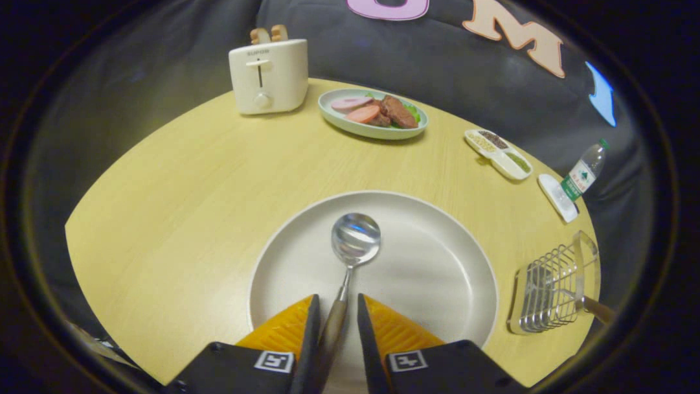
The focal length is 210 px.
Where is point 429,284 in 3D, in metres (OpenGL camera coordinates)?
(0.074, -0.091, -0.170)

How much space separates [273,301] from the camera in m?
0.139

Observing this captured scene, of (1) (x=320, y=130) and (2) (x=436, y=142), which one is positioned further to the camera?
(2) (x=436, y=142)

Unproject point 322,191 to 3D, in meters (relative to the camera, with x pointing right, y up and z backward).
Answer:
(-0.032, 0.008, -0.246)

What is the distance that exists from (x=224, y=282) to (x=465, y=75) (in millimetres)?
758

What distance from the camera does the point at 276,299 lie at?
14.1 cm

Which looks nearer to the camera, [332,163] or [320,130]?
[332,163]

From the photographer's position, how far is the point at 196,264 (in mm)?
160

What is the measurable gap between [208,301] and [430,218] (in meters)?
0.235

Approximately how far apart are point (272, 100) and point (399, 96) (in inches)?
15.98

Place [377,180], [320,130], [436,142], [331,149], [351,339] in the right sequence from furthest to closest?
1. [436,142]
2. [320,130]
3. [331,149]
4. [377,180]
5. [351,339]

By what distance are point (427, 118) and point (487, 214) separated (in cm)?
24.5

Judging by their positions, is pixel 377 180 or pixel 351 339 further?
pixel 377 180

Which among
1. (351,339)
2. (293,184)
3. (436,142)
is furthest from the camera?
(436,142)

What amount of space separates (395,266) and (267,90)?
37.5 cm

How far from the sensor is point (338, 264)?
6.90 inches

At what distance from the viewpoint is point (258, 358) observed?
0.052m

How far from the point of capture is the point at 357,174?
275 millimetres

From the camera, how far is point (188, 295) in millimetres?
137

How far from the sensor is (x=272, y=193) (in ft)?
0.768

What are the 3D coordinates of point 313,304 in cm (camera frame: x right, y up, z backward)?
(-2.4, -8.1, -12.1)

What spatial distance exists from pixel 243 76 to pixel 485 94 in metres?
0.638

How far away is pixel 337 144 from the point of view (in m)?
0.319
